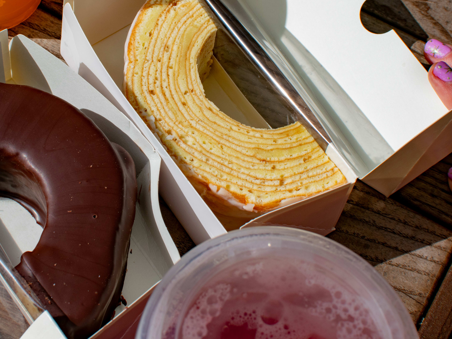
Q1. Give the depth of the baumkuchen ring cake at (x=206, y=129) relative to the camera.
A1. ~39.8 cm.

